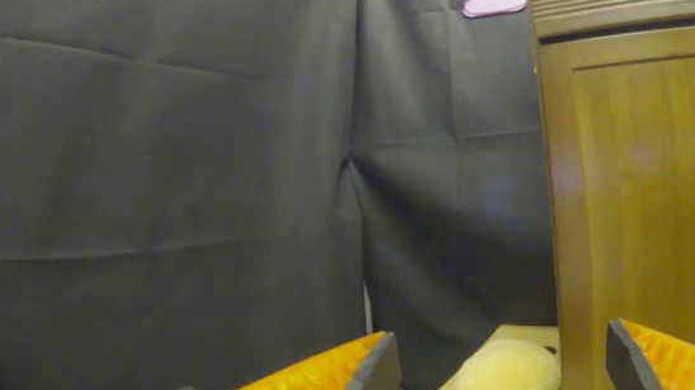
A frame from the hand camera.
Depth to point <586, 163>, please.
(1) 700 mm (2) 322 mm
(2)

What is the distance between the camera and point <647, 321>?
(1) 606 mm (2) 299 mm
(2)

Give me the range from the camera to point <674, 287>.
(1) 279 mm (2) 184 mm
(1)

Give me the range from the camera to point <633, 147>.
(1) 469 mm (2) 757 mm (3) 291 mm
(3)

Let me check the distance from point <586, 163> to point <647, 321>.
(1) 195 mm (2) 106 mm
(1)

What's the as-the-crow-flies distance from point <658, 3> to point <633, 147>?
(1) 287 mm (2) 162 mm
(2)

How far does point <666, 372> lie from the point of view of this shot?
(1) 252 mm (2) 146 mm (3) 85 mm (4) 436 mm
(3)

